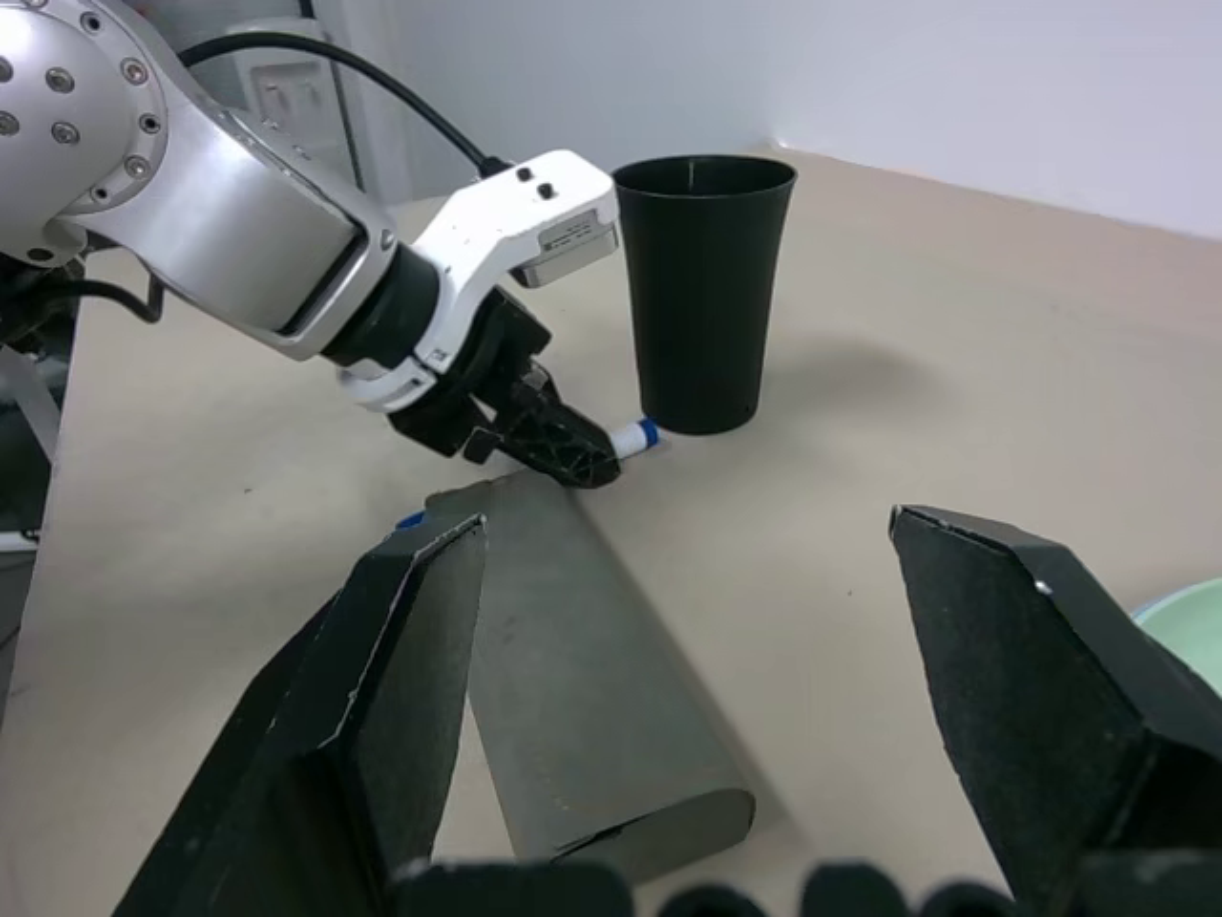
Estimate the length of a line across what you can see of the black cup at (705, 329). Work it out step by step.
Actual size ~ 12.5 cm
Opposite edges: (705, 157), (705, 432)
Size in pixels = 432 - 157 = 275 px
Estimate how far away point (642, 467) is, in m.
0.33
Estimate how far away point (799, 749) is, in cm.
20.7
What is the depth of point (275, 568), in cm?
28.1
